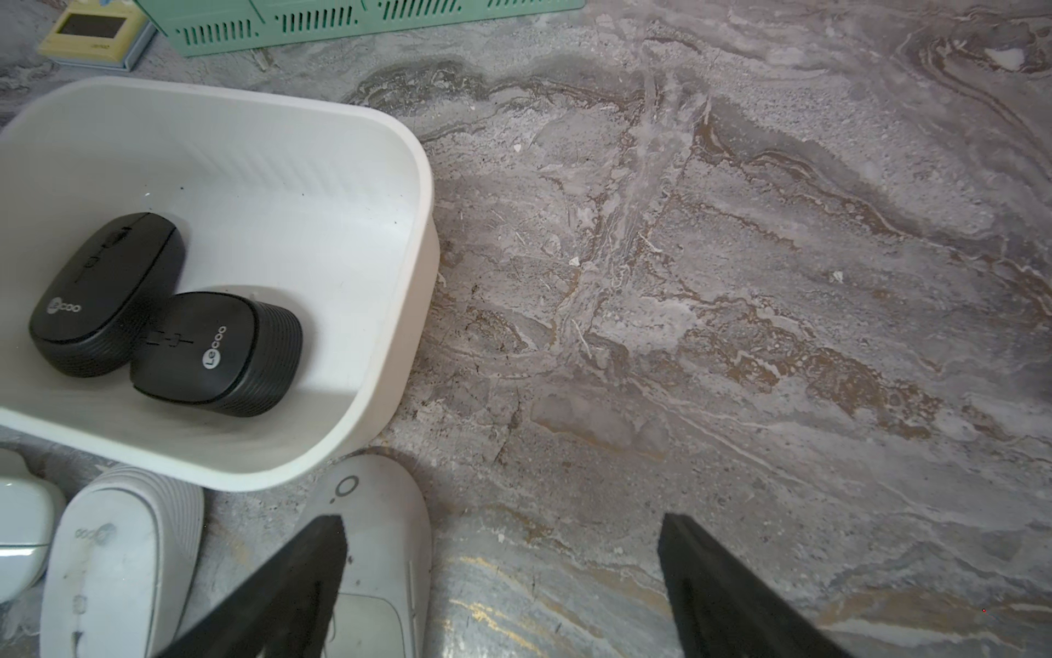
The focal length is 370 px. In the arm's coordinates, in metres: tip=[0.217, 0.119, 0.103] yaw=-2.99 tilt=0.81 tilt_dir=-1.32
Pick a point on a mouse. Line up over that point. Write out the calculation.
Mouse: at (111, 286)
Where the gripper would land: (527, 501)
Offset right in the picture ≈ -0.231 m
Offset up in the picture ≈ 0.102 m
Picture right, in the arm's axes = (cos(yaw), sin(yaw)) = (cos(-2.99), sin(-2.99)) = (-0.989, -0.151)
Picture up, in the arm's axes = (-sin(yaw), cos(yaw)) = (0.151, -0.989)
Move = offset right × picture right + offset up × picture up = -0.231 × (-0.989, -0.151) + 0.102 × (0.151, -0.989) = (0.244, -0.066) m
Target = tip + move = (0.217, 0.119) + (0.244, -0.066) = (0.461, 0.053) m
Distance to move = √(0.244² + (-0.066)²) = 0.253 m
Already lined up (within 0.02 m)? 0.253 ≥ 0.02, so no
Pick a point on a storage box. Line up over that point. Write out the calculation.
Storage box: at (290, 186)
Where the gripper would land: (527, 501)
Offset right in the picture ≈ -0.155 m
Offset up in the picture ≈ 0.178 m
Picture right, in the arm's axes = (cos(yaw), sin(yaw)) = (cos(-2.99), sin(-2.99)) = (-0.989, -0.151)
Picture up, in the arm's axes = (-sin(yaw), cos(yaw)) = (0.151, -0.989)
Move = offset right × picture right + offset up × picture up = -0.155 × (-0.989, -0.151) + 0.178 × (0.151, -0.989) = (0.180, -0.153) m
Target = tip + move = (0.217, 0.119) + (0.180, -0.153) = (0.397, -0.034) m
Distance to move = √(0.180² + (-0.153)²) = 0.236 m
Already lined up (within 0.02 m)? 0.236 ≥ 0.02, so no
